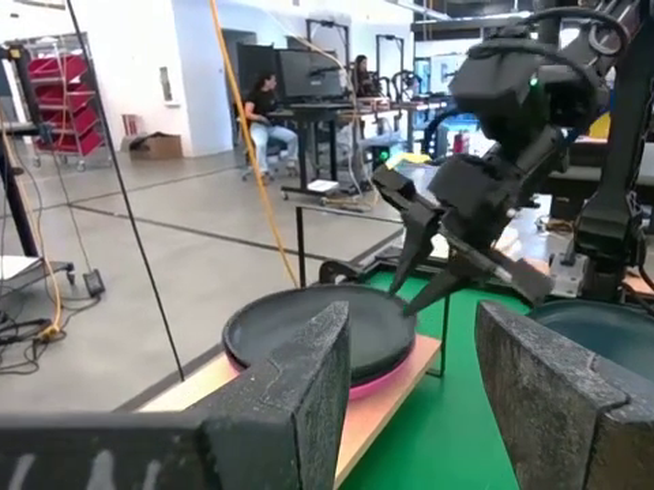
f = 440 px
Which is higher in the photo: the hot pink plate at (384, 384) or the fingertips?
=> the fingertips
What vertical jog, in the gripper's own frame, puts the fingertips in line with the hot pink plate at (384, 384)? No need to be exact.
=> 21 cm down
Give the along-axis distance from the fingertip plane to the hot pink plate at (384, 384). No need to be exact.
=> 25 cm
